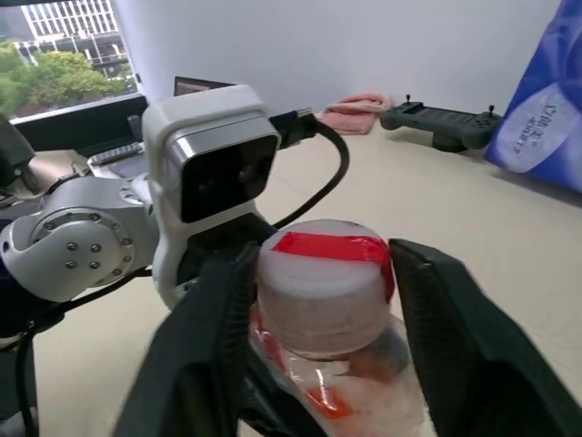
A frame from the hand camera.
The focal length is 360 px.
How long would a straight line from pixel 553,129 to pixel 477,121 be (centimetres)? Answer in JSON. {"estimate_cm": 14.0}
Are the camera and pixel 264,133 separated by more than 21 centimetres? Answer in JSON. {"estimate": false}
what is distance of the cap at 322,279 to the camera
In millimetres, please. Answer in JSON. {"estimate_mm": 95}
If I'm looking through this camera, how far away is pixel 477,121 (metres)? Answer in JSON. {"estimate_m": 0.586}
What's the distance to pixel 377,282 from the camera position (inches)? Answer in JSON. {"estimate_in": 3.8}
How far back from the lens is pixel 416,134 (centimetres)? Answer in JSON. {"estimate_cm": 72.1}
